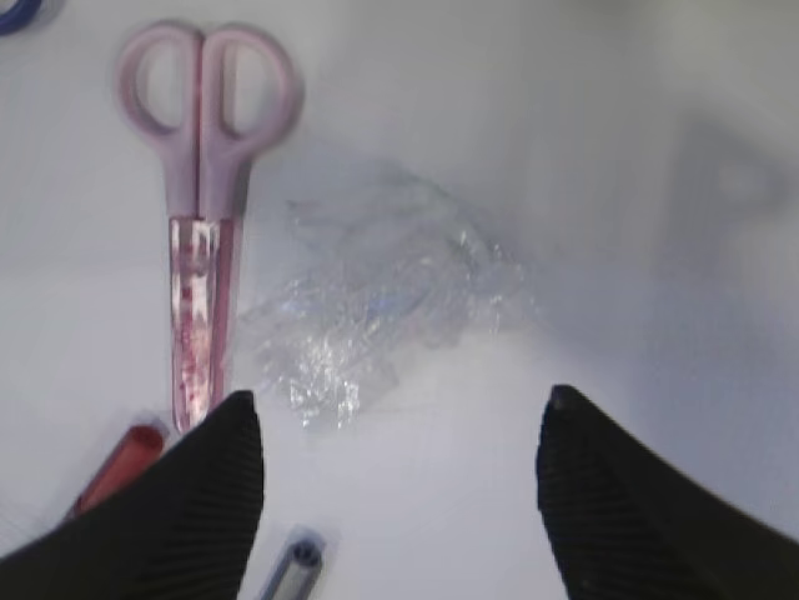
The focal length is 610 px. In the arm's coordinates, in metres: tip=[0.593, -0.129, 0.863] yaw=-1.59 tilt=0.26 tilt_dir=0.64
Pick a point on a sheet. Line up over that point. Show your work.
Sheet: pixel (388, 314)
Spot straight below the gripper: (426, 312)
Offset right in the picture ≈ -0.011 m
Offset up in the picture ≈ -0.001 m
Picture right, in the arm's axes = (cos(yaw), sin(yaw)) = (cos(-1.59), sin(-1.59)) = (-0.019, -1.000)
Picture up, in the arm's axes = (-sin(yaw), cos(yaw)) = (1.000, -0.019)
Move = offset right × picture right + offset up × picture up = -0.011 × (-0.019, -1.000) + (-0.001) × (1.000, -0.019) = (-0.001, 0.011) m
Target = tip + move = (0.593, -0.129) + (-0.001, 0.011) = (0.592, -0.118) m
Length of the move = √((-0.001)² + 0.011²) = 0.011 m
Lined up already (within 0.02 m)? 0.011 < 0.02, so yes
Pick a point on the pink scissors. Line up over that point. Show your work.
Pink scissors: pixel (201, 250)
Spot straight below the gripper: (426, 312)
Offset right in the picture ≈ -0.068 m
Offset up in the picture ≈ 0.018 m
Picture right, in the arm's axes = (cos(yaw), sin(yaw)) = (cos(-1.59), sin(-1.59)) = (-0.019, -1.000)
Picture up, in the arm's axes = (-sin(yaw), cos(yaw)) = (1.000, -0.019)
Move = offset right × picture right + offset up × picture up = -0.068 × (-0.019, -1.000) + 0.018 × (1.000, -0.019) = (0.019, 0.068) m
Target = tip + move = (0.593, -0.129) + (0.019, 0.068) = (0.612, -0.061) m
Length of the move = √(0.019² + 0.068²) = 0.071 m
Lined up already (within 0.02 m)? 0.071 ≥ 0.02, so no
